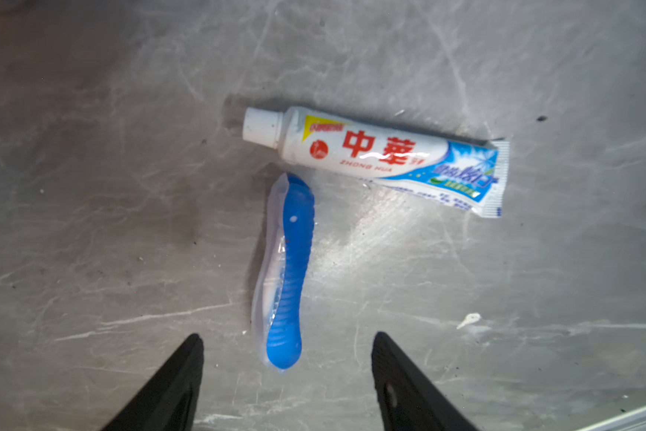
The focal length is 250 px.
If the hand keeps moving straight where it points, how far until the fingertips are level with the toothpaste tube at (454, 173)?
25 mm ahead.

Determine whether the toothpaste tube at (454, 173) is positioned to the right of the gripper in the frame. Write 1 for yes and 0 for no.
1

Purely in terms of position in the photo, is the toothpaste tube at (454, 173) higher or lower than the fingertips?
In the photo, the toothpaste tube at (454, 173) appears higher than the fingertips.

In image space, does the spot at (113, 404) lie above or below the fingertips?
The spot at (113, 404) appears below the fingertips in the image.

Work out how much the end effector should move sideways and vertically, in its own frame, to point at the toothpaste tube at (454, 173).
It's 61 mm right and 56 mm up.

